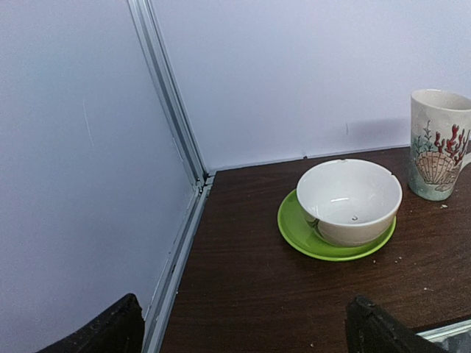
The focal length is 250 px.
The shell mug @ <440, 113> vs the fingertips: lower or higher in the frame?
higher

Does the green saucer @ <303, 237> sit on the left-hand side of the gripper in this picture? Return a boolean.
false

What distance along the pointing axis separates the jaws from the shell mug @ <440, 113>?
about 6.5 inches

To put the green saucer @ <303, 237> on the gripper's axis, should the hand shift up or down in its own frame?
down

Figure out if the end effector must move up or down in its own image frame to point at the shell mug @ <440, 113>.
up

